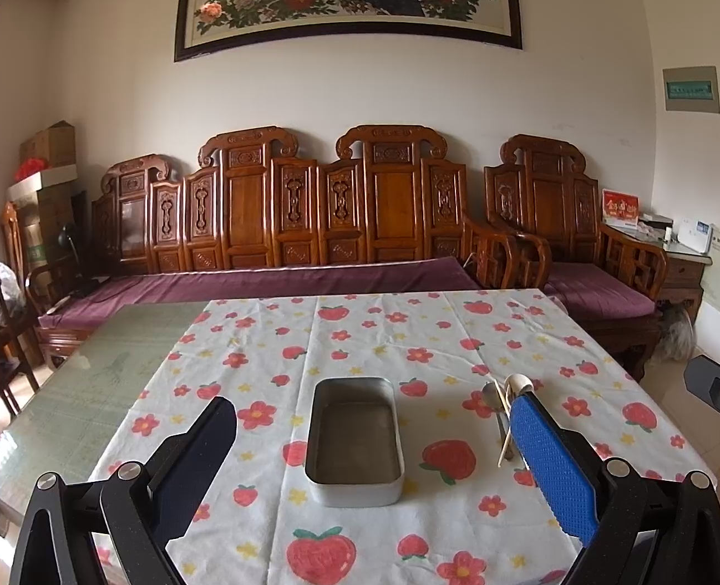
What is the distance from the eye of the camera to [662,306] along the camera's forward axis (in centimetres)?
121.4

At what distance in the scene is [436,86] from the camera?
55.78 inches

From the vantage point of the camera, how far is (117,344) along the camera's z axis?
739 mm

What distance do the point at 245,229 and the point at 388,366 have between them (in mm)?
1191

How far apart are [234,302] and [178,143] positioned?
1153 mm

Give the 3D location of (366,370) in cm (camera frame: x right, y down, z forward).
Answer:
(1.2, 15.0, 64.7)

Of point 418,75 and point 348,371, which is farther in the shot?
point 418,75

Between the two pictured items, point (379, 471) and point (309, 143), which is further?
point (309, 143)

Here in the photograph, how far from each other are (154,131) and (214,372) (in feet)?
5.134

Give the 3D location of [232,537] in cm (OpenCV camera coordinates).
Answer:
(-16.0, 29.8, 31.7)

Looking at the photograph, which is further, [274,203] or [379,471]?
[274,203]

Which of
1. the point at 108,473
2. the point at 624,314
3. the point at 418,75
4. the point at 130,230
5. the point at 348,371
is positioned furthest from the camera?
the point at 130,230

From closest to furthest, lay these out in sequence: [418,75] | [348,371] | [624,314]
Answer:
[348,371], [624,314], [418,75]

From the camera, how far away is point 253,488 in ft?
1.290

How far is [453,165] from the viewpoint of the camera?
151.0 centimetres

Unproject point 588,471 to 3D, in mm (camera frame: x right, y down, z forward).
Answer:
(57, 45, 62)

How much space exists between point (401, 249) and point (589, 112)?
4.529 ft

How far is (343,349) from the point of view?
0.719m

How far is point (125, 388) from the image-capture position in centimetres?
57.6

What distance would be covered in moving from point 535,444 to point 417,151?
159.1 cm

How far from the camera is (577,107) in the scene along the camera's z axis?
139.9cm

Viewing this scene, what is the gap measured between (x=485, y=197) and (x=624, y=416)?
1.313m

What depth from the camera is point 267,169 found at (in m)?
1.518
